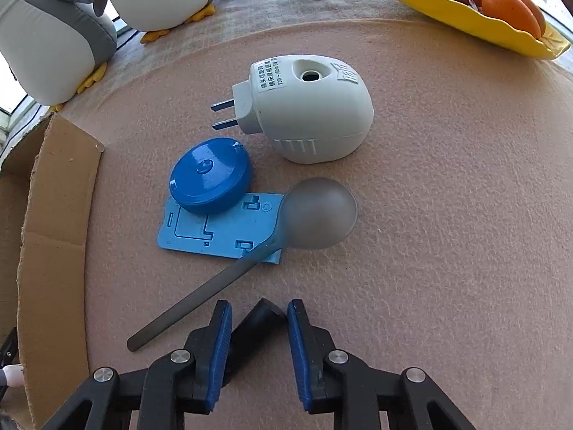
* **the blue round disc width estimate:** 4.7 centimetres
